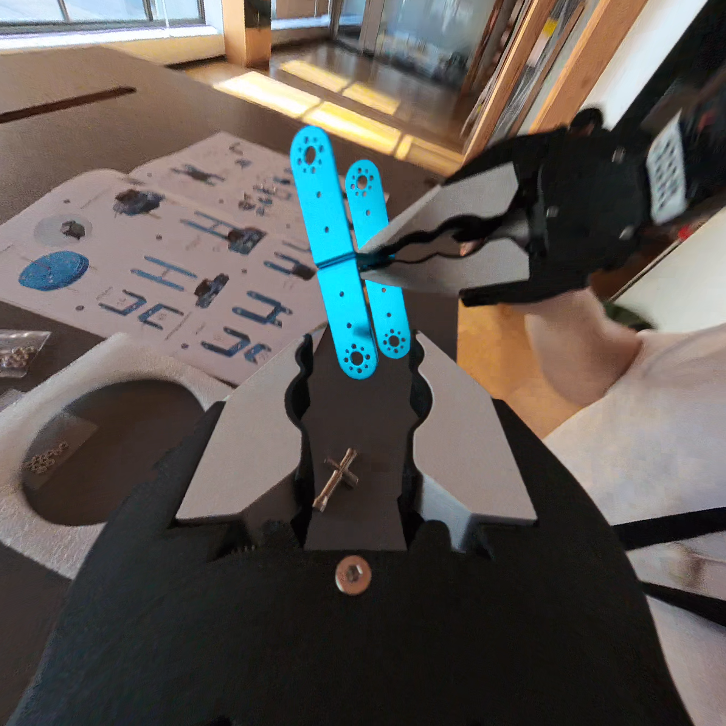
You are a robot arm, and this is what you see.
Pixel <543, 267> lies at roughly 17.4 cm from the camera.
From where the picture was taken, pixel <74, 350> is about 21.5 cm away.
Between pixel <441, 393> and pixel <159, 94>, the one lying at greater depth is pixel <159, 94>.
Relative to the camera, pixel <450, 326> sits at a depth of 33.9 cm.
Looking through the camera, pixel <527, 396> is about 199.4 cm away.
Measured in 3D, the distance from pixel <543, 267> to pixel <74, 350> is 31.3 cm.
